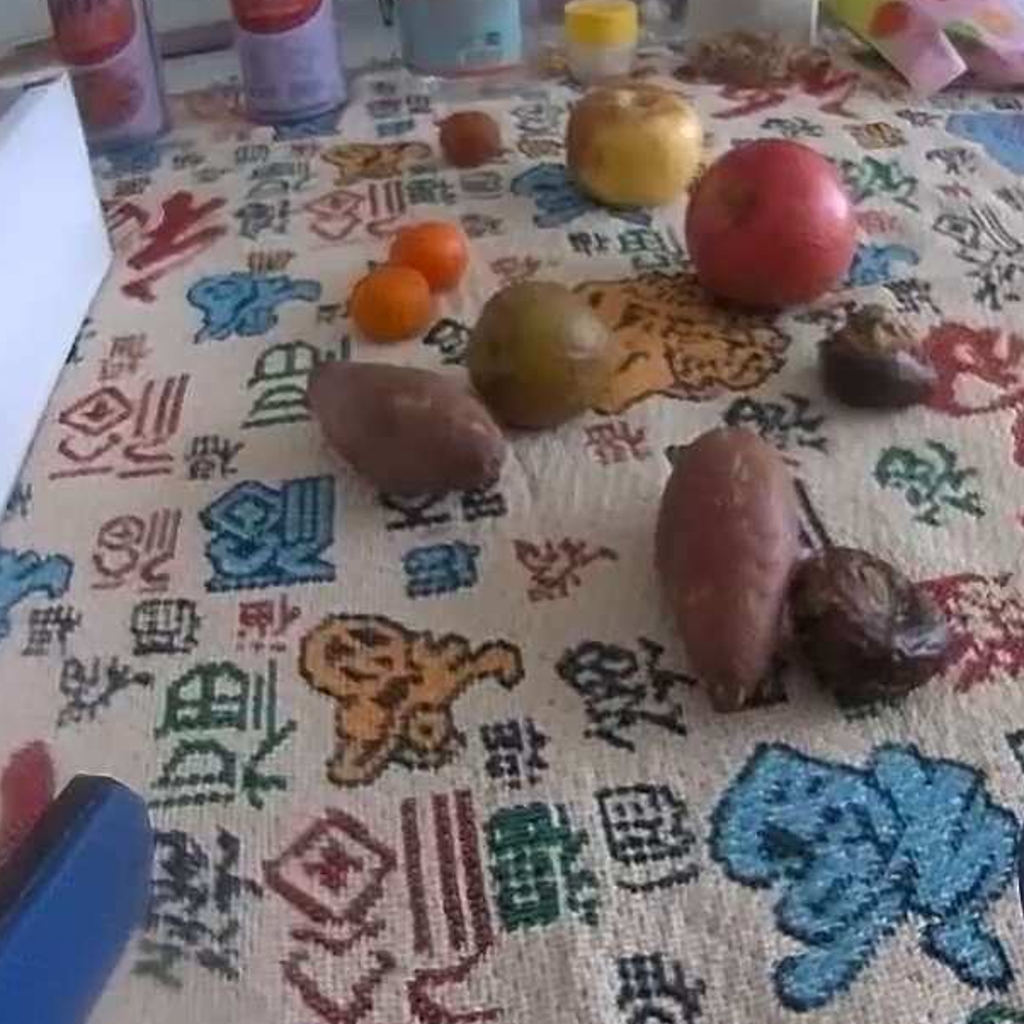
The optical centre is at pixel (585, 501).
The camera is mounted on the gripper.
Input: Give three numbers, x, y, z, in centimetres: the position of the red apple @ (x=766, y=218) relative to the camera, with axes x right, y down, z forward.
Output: (6.9, -10.0, 37.6)
